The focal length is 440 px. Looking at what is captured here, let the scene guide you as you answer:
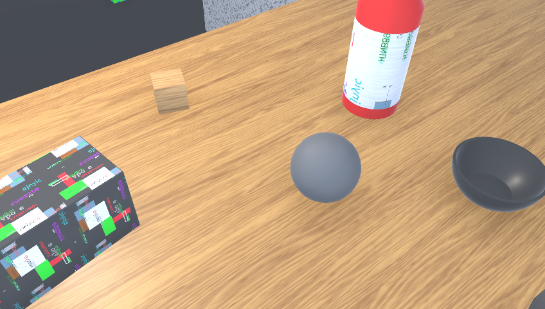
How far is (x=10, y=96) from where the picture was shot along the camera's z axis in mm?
1679

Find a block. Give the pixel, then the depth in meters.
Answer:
(169, 91), 0.503 meters

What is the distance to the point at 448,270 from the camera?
0.377 m

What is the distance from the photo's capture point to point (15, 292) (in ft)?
1.082

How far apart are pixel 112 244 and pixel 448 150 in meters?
0.360

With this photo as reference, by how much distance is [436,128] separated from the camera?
512 mm

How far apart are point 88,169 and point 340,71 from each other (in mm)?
362

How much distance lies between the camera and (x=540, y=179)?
0.418m

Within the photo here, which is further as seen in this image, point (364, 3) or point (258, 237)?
point (364, 3)

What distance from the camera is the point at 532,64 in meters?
0.616

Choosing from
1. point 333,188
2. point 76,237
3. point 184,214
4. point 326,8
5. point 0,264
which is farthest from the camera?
point 326,8

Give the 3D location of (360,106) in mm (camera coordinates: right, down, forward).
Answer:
(103, -56, 515)

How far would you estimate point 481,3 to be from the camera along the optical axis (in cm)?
75.0

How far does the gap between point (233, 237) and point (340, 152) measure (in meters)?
0.123

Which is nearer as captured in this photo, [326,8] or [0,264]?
[0,264]

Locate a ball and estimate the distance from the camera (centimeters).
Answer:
[325,167], 38.3 centimeters

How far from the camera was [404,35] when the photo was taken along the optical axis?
17.61 inches

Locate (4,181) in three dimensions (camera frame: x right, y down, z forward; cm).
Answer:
(-21.0, 2.1, 34.4)

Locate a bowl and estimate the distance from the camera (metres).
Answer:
[498,174], 0.452 metres

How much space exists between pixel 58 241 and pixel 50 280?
0.038 m
